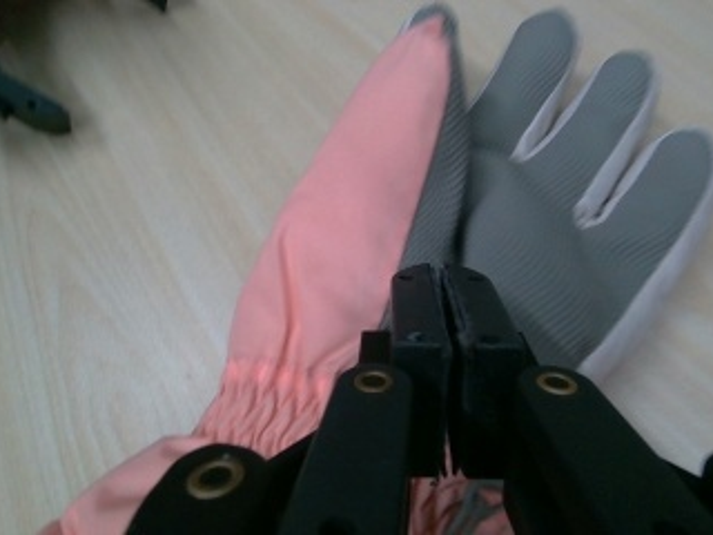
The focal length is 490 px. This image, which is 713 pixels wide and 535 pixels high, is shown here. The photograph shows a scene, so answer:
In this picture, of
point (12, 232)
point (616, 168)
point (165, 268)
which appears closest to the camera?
point (616, 168)

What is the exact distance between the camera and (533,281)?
137mm

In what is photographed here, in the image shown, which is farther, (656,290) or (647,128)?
(647,128)

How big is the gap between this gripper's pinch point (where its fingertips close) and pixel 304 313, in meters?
0.050

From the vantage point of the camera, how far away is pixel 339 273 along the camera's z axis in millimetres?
152

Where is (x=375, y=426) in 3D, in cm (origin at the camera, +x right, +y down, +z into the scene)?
(0.3, 2.0, 6.1)

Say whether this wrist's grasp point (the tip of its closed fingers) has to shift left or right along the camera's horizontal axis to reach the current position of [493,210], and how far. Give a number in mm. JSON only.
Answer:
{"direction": "right", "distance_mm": 30}

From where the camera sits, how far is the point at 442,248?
15.0cm

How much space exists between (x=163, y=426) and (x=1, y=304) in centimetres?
8.8

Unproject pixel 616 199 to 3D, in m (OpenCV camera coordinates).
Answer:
(0.088, -0.023, 0.158)

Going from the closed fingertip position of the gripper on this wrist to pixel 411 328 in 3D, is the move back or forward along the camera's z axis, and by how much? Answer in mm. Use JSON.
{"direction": "back", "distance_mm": 31}

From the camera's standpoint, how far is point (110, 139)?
0.216 m

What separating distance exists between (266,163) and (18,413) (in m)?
0.122

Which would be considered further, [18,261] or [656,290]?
[18,261]

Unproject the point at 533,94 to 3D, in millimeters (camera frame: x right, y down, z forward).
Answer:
(65, -64, 174)

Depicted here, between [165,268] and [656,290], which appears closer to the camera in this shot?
[656,290]

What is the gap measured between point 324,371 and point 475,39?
151 millimetres

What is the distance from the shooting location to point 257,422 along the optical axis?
0.444 ft

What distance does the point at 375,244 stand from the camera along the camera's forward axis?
15.3cm

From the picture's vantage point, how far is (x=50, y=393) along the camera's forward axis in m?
0.171

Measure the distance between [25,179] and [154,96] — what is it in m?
0.065

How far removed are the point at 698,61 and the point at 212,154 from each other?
0.635 feet

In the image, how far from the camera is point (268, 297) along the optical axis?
156 mm

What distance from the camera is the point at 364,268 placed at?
151mm

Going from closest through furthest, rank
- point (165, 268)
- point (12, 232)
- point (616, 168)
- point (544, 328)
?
1. point (544, 328)
2. point (616, 168)
3. point (165, 268)
4. point (12, 232)

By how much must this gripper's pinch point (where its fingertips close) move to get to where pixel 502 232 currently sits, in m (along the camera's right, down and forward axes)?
(0.030, -0.017, 0.040)
